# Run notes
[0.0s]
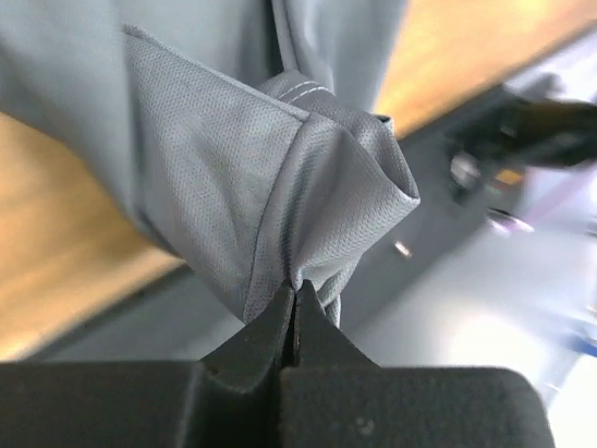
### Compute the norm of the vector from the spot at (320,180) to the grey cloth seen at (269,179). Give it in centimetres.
2.1 centimeters

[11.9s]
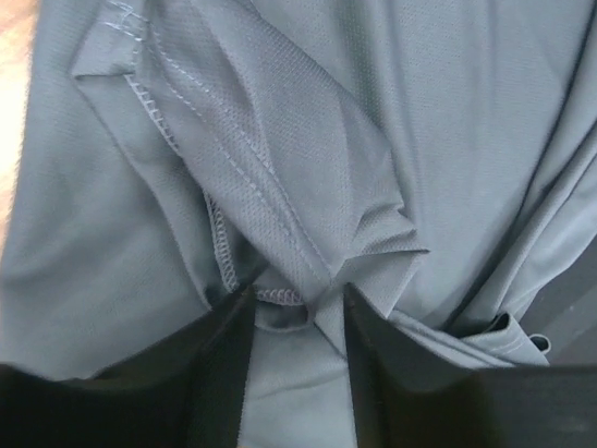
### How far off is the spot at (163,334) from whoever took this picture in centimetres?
18.3 centimeters

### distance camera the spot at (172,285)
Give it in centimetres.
17.7 centimeters

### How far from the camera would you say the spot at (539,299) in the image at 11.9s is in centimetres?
24.6 centimeters

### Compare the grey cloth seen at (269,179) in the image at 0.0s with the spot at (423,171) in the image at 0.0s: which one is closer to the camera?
the grey cloth seen at (269,179) in the image at 0.0s

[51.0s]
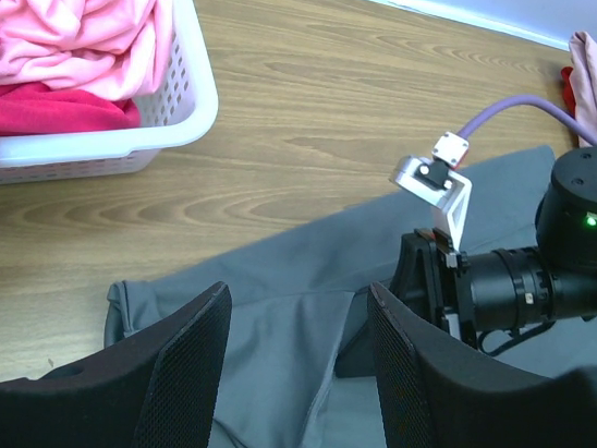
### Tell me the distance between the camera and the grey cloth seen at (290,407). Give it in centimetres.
31.8 centimeters

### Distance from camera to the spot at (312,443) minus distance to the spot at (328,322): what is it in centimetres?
-5.0 centimeters

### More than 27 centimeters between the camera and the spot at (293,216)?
yes

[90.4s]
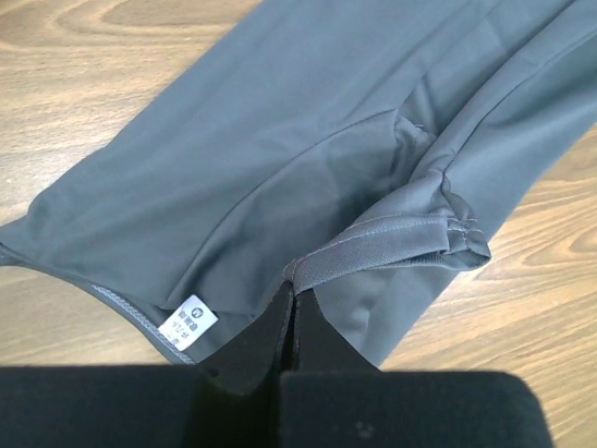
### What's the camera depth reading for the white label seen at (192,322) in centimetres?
26.1 centimeters

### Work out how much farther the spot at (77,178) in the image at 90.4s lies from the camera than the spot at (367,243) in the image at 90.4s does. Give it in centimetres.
6.8 centimeters

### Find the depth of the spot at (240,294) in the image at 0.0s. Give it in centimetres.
15.9 centimeters

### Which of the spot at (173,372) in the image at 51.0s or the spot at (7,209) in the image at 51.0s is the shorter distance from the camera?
the spot at (173,372) in the image at 51.0s

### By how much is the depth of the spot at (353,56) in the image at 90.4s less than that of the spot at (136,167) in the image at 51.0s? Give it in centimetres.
6.4 centimeters

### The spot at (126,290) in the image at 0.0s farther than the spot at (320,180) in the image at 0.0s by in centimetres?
5.1 centimeters

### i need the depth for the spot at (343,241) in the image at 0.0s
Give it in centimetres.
13.8 centimeters

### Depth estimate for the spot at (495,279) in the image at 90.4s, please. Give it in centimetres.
31.6 centimeters

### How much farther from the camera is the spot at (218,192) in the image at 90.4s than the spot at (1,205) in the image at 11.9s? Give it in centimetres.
10.9 centimeters

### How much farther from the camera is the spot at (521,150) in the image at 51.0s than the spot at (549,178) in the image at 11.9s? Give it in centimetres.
34.3 centimeters

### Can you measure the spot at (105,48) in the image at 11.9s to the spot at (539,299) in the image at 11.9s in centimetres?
25.2 centimeters

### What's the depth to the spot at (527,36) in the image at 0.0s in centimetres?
42.2 centimeters

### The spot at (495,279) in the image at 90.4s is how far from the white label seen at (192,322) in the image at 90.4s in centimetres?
22.1 centimeters

